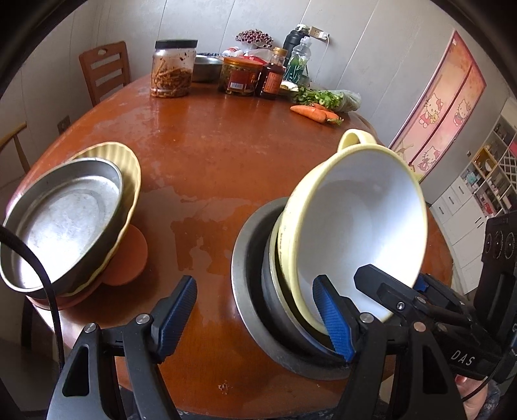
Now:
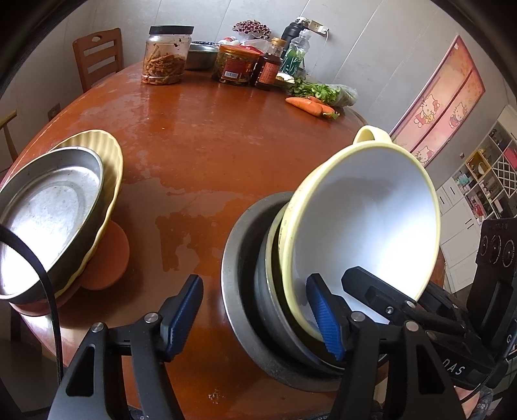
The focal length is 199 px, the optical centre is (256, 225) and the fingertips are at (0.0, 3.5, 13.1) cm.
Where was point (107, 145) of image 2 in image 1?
[124, 156]
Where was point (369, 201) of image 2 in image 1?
[362, 203]
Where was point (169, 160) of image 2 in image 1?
[181, 170]
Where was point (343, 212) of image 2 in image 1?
[341, 212]
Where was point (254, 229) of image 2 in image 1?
[259, 232]
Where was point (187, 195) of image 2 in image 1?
[199, 202]
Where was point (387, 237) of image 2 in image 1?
[381, 237]
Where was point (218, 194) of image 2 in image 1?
[228, 201]
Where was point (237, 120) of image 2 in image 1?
[243, 131]
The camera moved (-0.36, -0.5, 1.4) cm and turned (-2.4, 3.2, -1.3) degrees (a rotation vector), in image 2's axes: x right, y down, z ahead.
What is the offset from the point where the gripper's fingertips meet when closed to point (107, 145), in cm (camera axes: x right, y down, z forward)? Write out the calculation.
Same point in image 1: (124, 156)
Lens distortion: too large to triangulate
Depth ≈ 11.3 cm
Right of the camera ≈ -11.6 cm
Down from the camera ≈ -6.2 cm
From the fingertips = (right, down, depth) - fingertips = (-11.6, -6.2, 11.3) - (0.0, 3.5, 13.1) = (-11.6, -9.7, -1.8) cm
Between the fingers? no
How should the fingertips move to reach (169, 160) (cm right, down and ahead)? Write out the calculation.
Same point in image 1: (181, 170)
Lens distortion: too large to triangulate
Depth ≈ 19.1 cm
Right of the camera ≈ -9.4 cm
Down from the camera ≈ -7.0 cm
From the fingertips = (right, down, depth) - fingertips = (-9.4, -7.0, 19.1) - (0.0, 3.5, 13.1) = (-9.4, -10.5, 6.0) cm
Between the fingers? no
